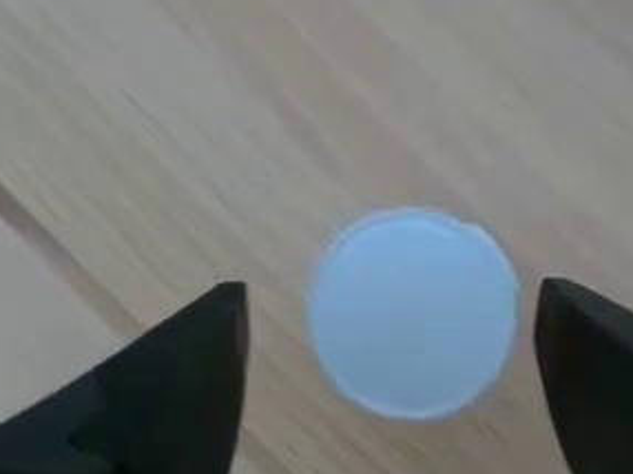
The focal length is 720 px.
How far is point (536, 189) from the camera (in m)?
0.150
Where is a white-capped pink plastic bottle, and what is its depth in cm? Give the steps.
Pixel: (412, 313)
Endpoints: (306, 313), (519, 313)
Apparent size = 519 - 306 = 213 px
True size ~ 2.7 cm
Depth = focal length * true size / apparent size = 720 * 2.7 / 213 = 9.1 cm
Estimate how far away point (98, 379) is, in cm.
7.2
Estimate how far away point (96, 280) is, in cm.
16.4
